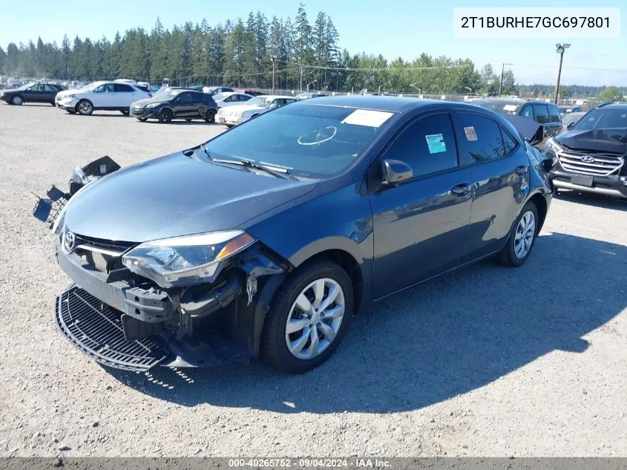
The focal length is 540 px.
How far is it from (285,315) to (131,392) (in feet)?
3.35

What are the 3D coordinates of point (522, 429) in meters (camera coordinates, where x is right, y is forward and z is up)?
(1.18, 3.05, -1.10)

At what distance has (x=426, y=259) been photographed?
14.0 ft

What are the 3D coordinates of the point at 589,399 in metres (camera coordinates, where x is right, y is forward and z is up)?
(1.74, 3.40, -1.03)

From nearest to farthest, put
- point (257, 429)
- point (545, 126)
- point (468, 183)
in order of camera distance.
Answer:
1. point (257, 429)
2. point (468, 183)
3. point (545, 126)

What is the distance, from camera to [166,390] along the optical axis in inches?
128

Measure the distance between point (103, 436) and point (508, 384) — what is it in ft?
8.07

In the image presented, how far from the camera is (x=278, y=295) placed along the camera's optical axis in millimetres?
3184

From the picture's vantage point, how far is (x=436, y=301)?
4.78 meters

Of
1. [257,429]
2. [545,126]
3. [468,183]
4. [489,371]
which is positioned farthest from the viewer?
[545,126]

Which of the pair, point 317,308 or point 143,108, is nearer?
point 317,308

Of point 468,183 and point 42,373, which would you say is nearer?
point 42,373

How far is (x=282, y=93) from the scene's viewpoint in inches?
2756

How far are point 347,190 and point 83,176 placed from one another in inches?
99.6

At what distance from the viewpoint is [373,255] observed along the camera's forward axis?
373 centimetres

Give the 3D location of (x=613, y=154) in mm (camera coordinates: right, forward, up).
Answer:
(5023, 9047, 1343)

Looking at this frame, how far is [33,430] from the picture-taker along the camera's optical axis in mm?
2838

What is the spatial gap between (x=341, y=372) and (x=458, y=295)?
1851mm

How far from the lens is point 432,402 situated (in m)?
3.28

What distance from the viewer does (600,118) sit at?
33.7 ft

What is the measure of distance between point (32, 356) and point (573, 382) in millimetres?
3562

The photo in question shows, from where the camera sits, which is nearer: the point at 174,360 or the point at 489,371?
the point at 174,360

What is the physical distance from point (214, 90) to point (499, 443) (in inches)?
1857
